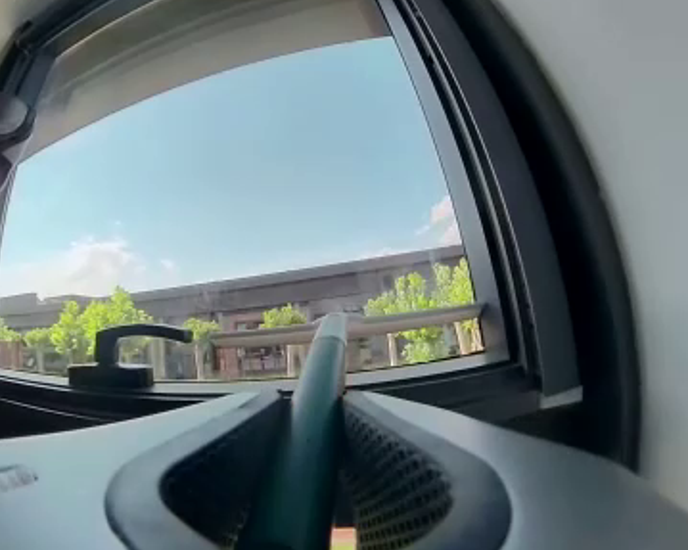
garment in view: no
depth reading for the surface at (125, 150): 42.4 cm
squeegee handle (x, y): (294, 481)
